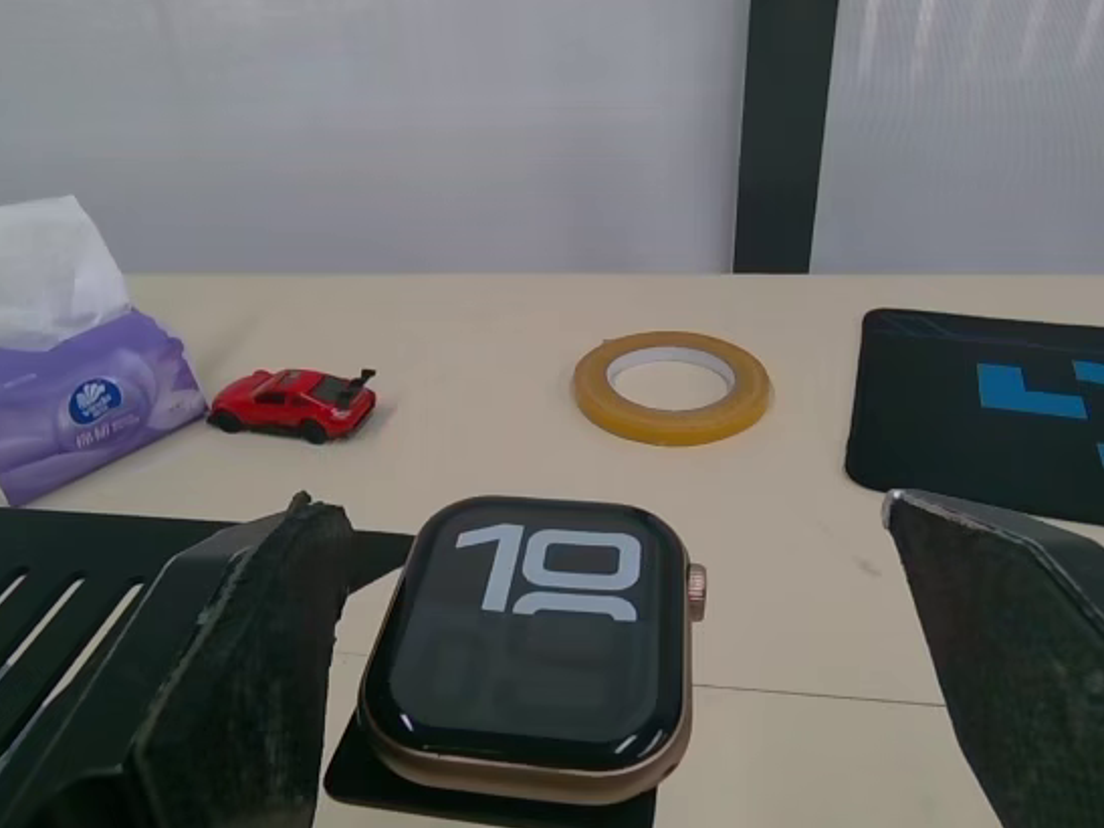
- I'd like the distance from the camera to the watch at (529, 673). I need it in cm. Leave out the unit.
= 9.2
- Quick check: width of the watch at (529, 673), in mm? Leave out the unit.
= 36
